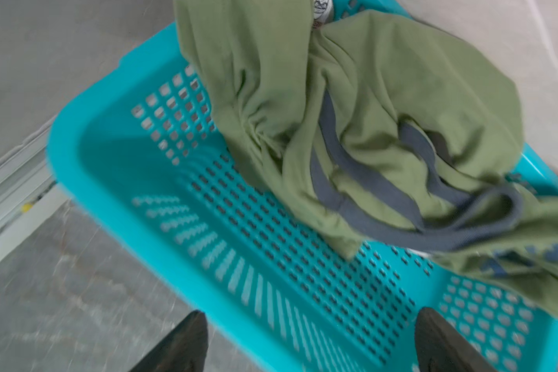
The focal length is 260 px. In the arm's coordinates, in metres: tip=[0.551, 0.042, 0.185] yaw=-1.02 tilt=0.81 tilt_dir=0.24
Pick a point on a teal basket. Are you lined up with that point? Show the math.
Teal basket: at (70, 145)
Where the gripper would land if it went straight down: (267, 302)
Gap right in the picture: about -0.112 m
Gap up in the picture: about 0.078 m
Picture right, in the arm's axes = (cos(yaw), sin(yaw)) = (cos(-1.02), sin(-1.02)) = (0.523, -0.852)
Picture up, in the arm's axes = (-sin(yaw), cos(yaw)) = (0.852, 0.523)
Move = gap right * picture right + gap up * picture up = -0.112 * (0.523, -0.852) + 0.078 * (0.852, 0.523) = (0.008, 0.136) m
Goal = tip + move = (0.551, 0.042) + (0.008, 0.136) = (0.559, 0.178) m
Distance to move = sqrt(0.008^2 + 0.136^2) = 0.136 m
Lined up (within 0.02 m)? 0.136 >= 0.02, so no
